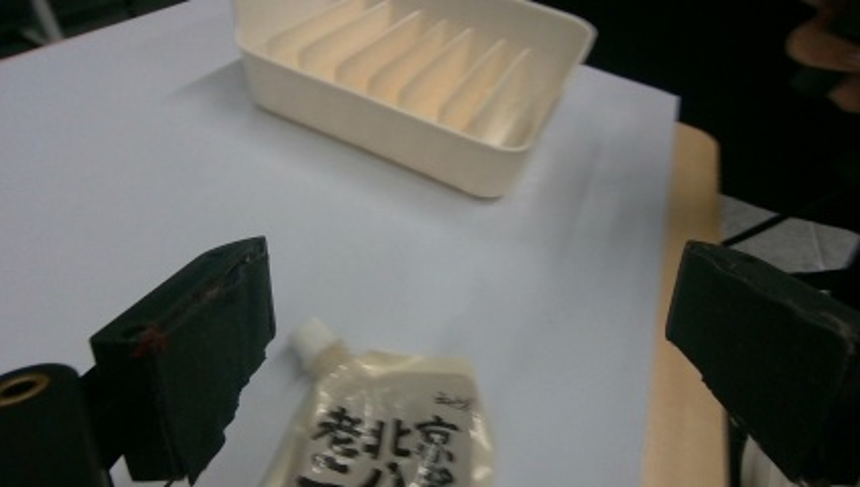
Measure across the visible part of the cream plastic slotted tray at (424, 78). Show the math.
Real size: about 23.0 cm
Opposite edges: (254, 98), (556, 98)
Apparent size = 556 - 254 = 302 px
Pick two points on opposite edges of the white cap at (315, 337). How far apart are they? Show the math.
Real size: about 1.7 cm
Opposite edges: (297, 353), (326, 328)
Apparent size = sqrt((326 - 297)^2 + (353 - 328)^2) = 38 px
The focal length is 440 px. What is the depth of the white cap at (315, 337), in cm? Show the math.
Depth = focal length * real size / apparent size = 440 * 1.7 / 38 = 19.7 cm
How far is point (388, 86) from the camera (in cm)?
28.8
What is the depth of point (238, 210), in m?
0.270
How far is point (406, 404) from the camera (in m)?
0.191
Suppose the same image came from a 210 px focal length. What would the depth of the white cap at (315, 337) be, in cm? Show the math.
Depth = focal length * real size / apparent size = 210 * 1.7 / 38 = 9.4 cm
